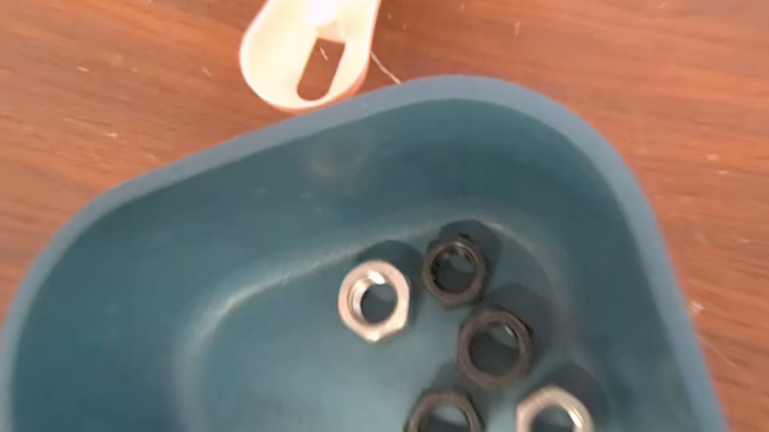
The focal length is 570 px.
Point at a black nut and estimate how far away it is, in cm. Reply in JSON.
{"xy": [485, 322], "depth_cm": 18.6}
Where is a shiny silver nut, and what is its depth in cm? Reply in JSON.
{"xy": [372, 276], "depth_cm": 19.7}
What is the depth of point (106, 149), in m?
0.23
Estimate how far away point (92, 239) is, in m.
0.16
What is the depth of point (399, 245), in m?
0.20
